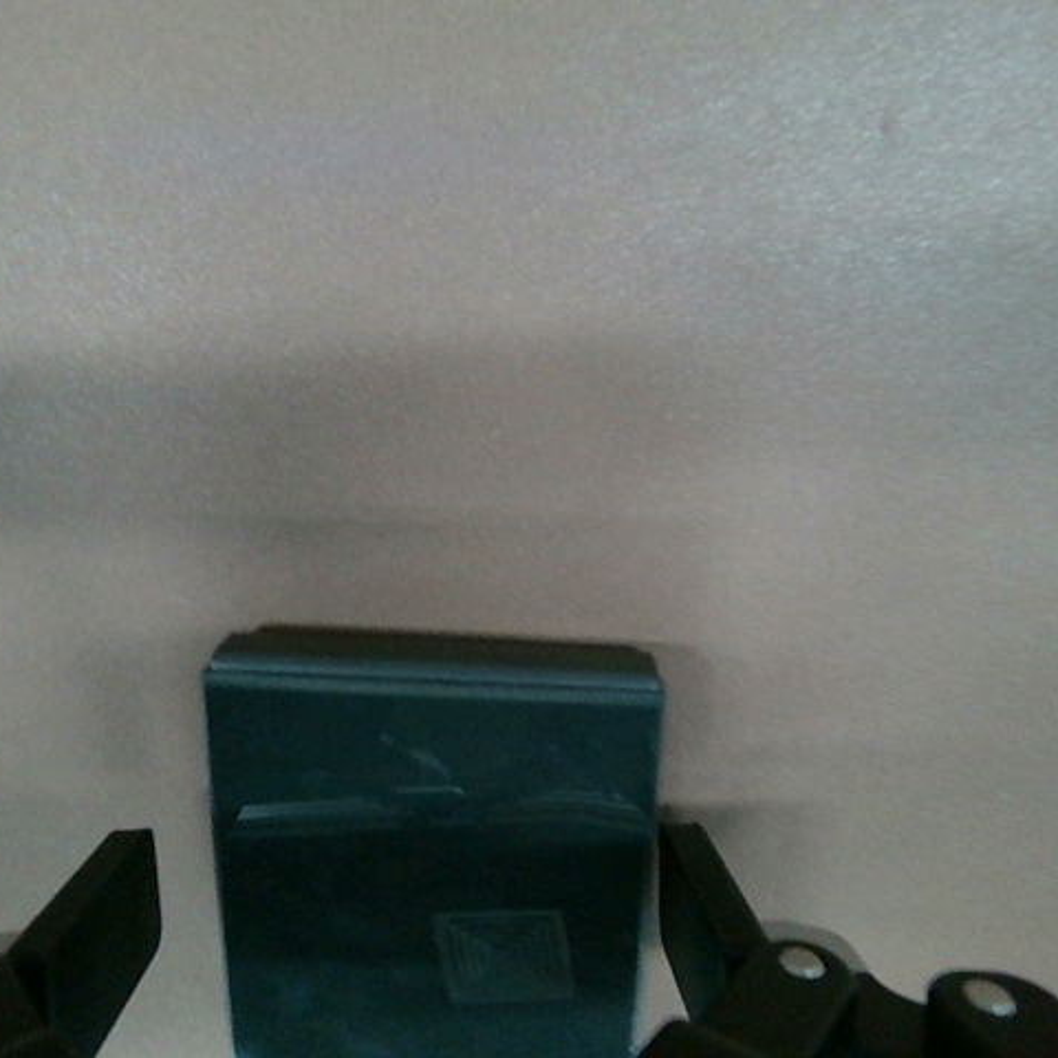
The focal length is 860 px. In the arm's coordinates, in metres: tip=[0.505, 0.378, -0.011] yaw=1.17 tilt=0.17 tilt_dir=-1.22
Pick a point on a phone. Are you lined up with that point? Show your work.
Phone: at (435, 847)
Going straight down, the gripper lands at: (409, 843)
Gap right in the image ≈ 0.009 m
Gap up in the image ≈ 0.020 m
Image right, in the arm's axes = (cos(yaw), sin(yaw)) = (cos(1.17), sin(1.17)) = (0.390, 0.921)
Image up, in the arm's axes = (-sin(yaw), cos(yaw)) = (-0.921, 0.390)
Move = gap right × image right + gap up × image up = 0.009 × (0.390, 0.921) + 0.020 × (-0.921, 0.390) = (-0.015, 0.016) m
Goal = tip + move = (0.505, 0.378) + (-0.015, 0.016) = (0.490, 0.394) m
Distance to move = √((-0.015)² + 0.016²) = 0.022 m
Lined up (within 0.02 m)? 0.022 ≥ 0.02, so no
